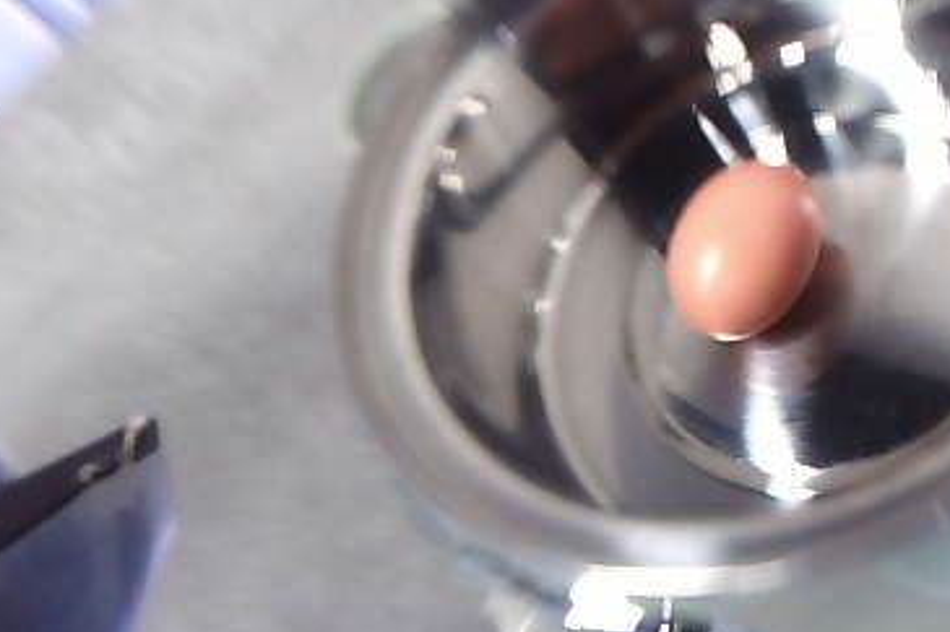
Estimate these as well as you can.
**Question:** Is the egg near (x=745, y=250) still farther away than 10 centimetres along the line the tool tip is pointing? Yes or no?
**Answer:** Yes.

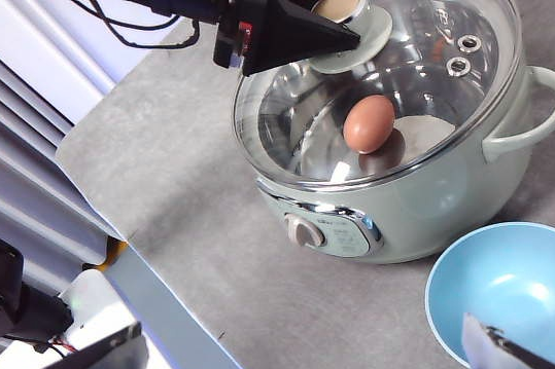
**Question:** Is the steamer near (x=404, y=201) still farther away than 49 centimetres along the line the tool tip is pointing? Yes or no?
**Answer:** No.

